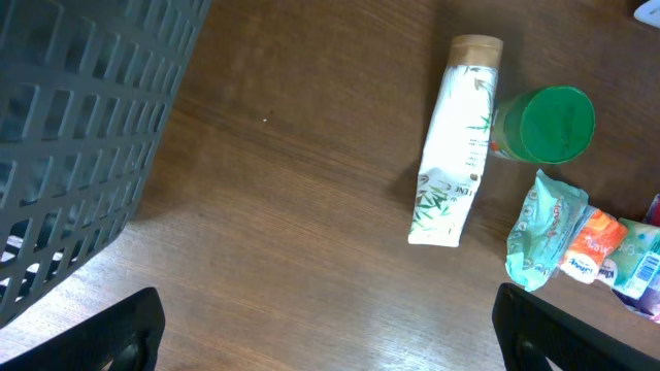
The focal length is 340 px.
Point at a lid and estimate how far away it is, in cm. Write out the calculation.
Position in the image: (558, 124)
Edge pixels: (557, 87), (557, 162)
Apparent size = 162 - 87 = 75 px
Actual size ~ 6.3 cm
Depth = focal length * actual size / apparent size = 340 * 6.3 / 75 = 28.6 cm
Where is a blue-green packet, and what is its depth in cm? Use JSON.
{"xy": [555, 201], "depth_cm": 33.6}
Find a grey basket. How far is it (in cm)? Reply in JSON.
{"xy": [95, 53], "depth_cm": 17.0}
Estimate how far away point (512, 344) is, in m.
0.085
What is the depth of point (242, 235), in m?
0.372
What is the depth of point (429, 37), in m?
0.347
